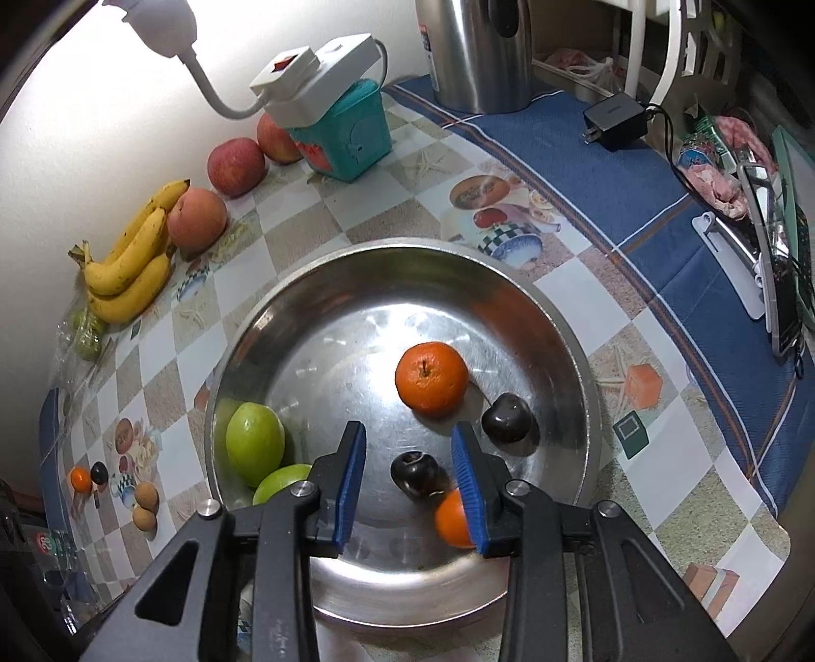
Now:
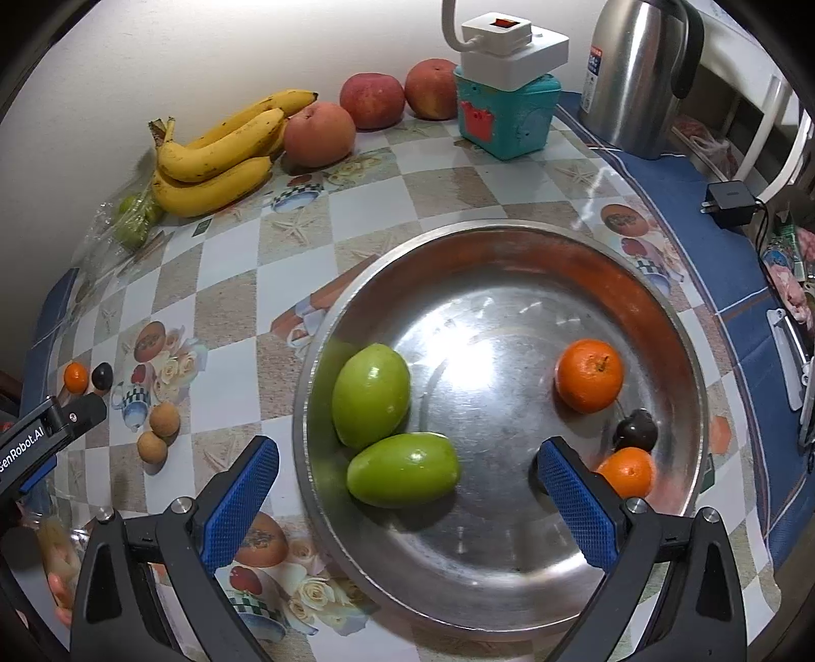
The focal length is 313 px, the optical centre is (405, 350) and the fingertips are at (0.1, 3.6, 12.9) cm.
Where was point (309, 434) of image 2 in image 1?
[220, 484]
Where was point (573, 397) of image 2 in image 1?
[414, 405]
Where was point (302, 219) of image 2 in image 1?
[198, 304]
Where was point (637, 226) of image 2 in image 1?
[495, 191]
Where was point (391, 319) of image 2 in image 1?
[270, 371]
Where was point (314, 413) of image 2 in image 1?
[221, 467]
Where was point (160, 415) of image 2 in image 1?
[140, 492]
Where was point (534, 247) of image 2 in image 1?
[364, 268]
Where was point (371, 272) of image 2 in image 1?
[235, 341]
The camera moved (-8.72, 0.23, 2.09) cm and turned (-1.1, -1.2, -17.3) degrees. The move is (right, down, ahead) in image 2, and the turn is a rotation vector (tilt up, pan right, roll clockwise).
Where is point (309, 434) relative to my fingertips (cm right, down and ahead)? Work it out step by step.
Same point in image 1: (220, 484)
Lens distortion: too large to triangulate
Depth by eye ≈ 14.3 cm
Right of the camera ≈ -4.7 cm
Down from the camera ≈ 4.1 cm
Offset = (right, down, depth) - fingertips = (-4.7, 4.1, 14.3) - (0.1, 3.6, 12.9) = (-4.8, 0.5, 1.4) cm
If I closed now, would that point be between the fingertips? maybe
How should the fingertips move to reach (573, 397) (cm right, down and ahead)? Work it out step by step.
Same point in image 1: (414, 405)
Lens distortion: too large to triangulate
Depth by eye ≈ 14.2 cm
Right of the camera ≈ 8.5 cm
Down from the camera ≈ 2.4 cm
Offset = (right, down, depth) - fingertips = (8.5, 2.4, 14.2) - (0.1, 3.6, 12.9) = (8.4, -1.2, 1.3) cm
If I closed now, would that point be between the fingertips? no
